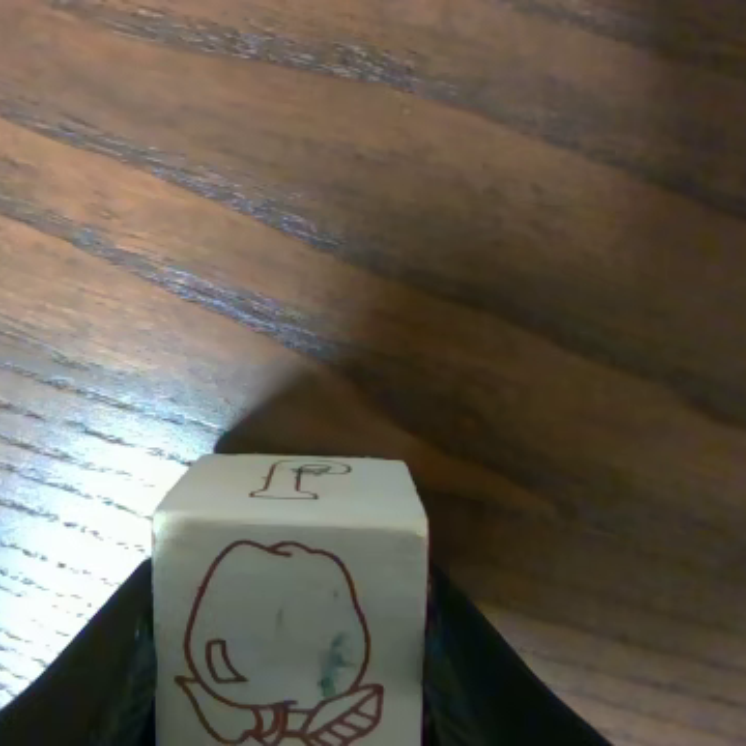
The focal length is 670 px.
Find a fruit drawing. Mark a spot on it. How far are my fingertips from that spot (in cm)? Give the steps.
Where the fingertips would meet: pixel (276, 616), depth ≈ 9.5 cm
Fruit drawing: pixel (276, 641), depth ≈ 7.5 cm
Forward = object depth − fingertip depth = 7.5 − 9.5 = -2.0 cm
Right of the fingertips ≈ 0.0 cm
Down from the fingertips ≈ -0.4 cm
Total distance = √(forward² + right² + down²) = √((-2.0)² + 0.0² + (-0.4)²) = 2.0 cm
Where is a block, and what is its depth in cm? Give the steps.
Pixel: (291, 535)
Edges: (154, 600), (425, 600)
Size in pixels = 425 − 154 = 271 px
Actual size ≈ 3.0 cm
Depth = focal length × actual size / size in pixels = 670 × 3.0 / 271 = 7.4 cm
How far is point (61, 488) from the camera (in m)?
0.11
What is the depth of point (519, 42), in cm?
9.1
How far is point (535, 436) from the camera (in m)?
0.10
